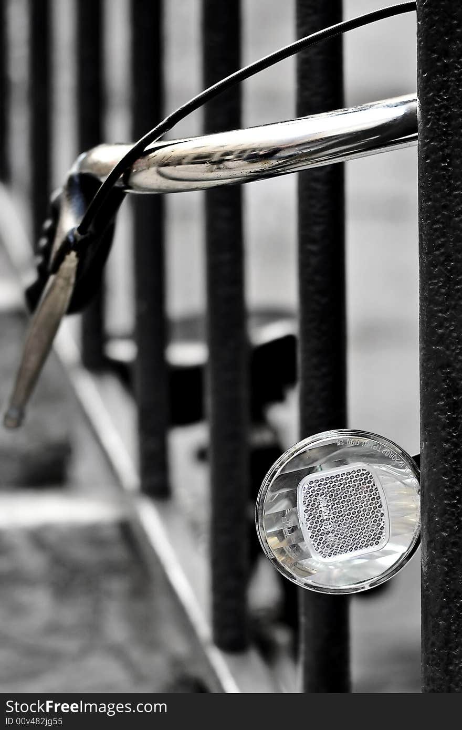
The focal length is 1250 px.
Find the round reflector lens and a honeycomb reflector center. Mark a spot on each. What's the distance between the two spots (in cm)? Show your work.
Round reflector lens: at (340, 511), depth ≈ 56.4 cm
Honeycomb reflector center: at (343, 512), depth ≈ 56.4 cm
Difference in the image plane ≈ 0.2 cm
Depth difference = 56.4 - 56.4 = 0.0 cm
Distance = √(difference in the image plane² + depth difference²) = √(0.2² + 0.0²) = 0.2 cm
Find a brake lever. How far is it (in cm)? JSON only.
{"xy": [41, 337], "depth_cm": 67.3}
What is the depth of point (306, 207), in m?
0.731
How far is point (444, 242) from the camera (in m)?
0.510
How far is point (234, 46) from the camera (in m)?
0.880
